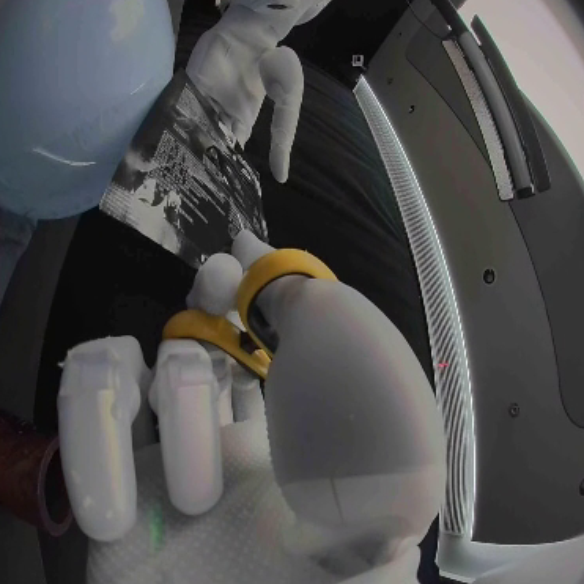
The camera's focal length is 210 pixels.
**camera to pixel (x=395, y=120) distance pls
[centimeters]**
160.4 cm.

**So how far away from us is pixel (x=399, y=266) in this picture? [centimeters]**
128.7 cm or so.

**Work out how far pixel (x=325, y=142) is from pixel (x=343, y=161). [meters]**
Approximately 0.161 m.

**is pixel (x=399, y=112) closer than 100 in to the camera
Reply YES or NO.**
YES

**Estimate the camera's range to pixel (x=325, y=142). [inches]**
About 51.4 in from the camera.

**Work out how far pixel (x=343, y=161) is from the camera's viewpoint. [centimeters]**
The depth is 133.9 cm.

